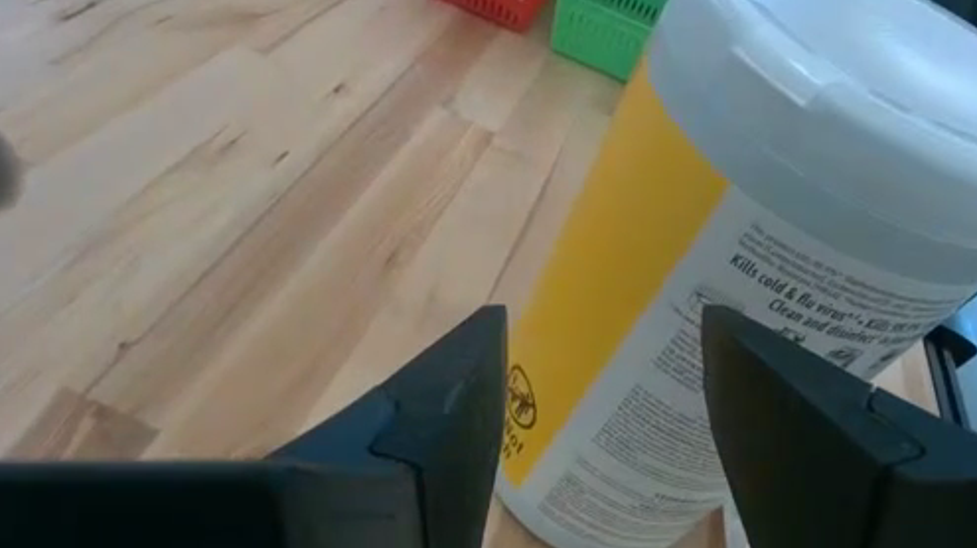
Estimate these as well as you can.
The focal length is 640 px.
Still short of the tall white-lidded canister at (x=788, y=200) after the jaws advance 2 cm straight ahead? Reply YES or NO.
YES.
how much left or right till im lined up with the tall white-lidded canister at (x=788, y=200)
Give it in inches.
right 1.5
